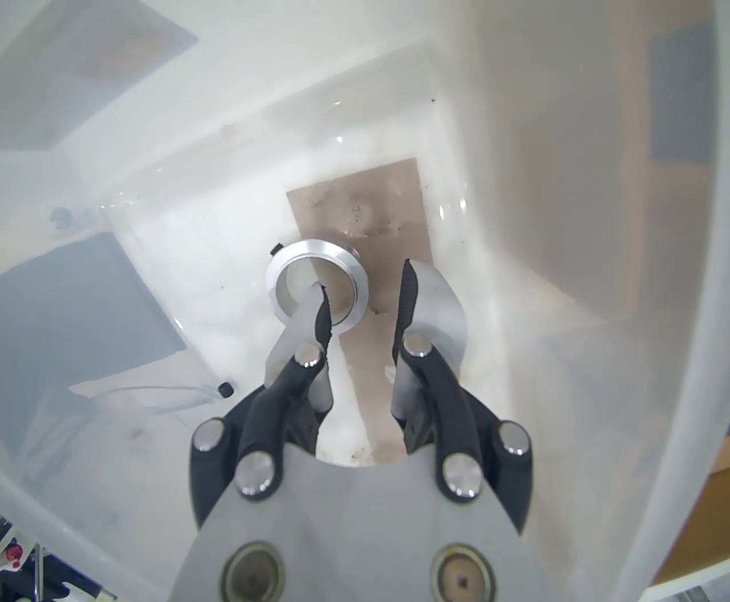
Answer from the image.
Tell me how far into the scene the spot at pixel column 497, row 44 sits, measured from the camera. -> About 96 mm
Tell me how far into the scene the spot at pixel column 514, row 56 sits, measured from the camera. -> About 97 mm
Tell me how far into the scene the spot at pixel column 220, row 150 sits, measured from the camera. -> About 114 mm
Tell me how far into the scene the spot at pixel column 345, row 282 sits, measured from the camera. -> About 136 mm
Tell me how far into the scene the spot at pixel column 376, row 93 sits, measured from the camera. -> About 104 mm
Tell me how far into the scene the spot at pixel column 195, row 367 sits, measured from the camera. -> About 163 mm
